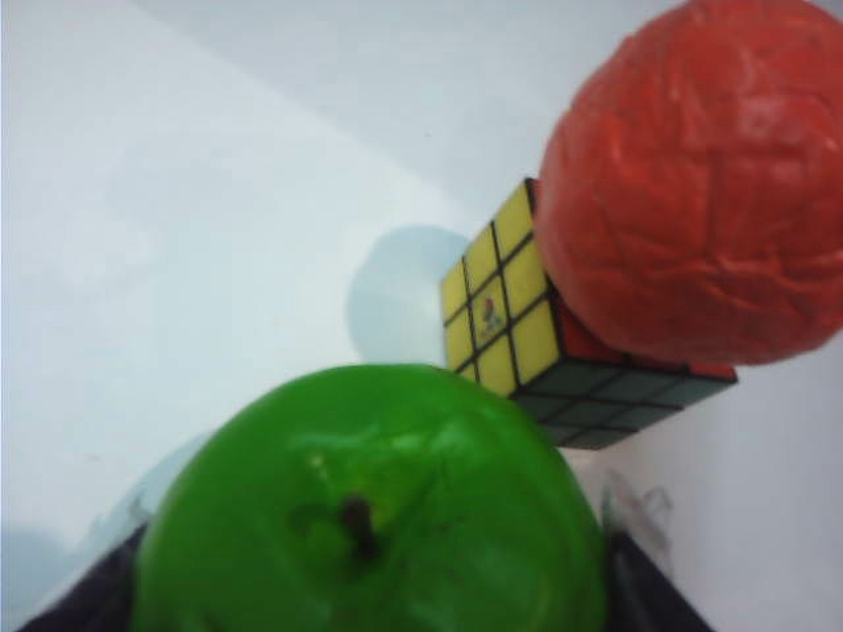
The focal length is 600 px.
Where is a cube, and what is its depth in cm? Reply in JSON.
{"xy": [516, 341], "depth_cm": 15.0}
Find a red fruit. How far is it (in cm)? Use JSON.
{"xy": [689, 217], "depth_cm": 9.4}
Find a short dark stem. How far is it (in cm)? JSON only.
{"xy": [356, 514], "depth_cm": 8.6}
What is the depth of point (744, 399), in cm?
24.0
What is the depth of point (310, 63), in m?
0.219
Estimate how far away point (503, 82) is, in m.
0.265
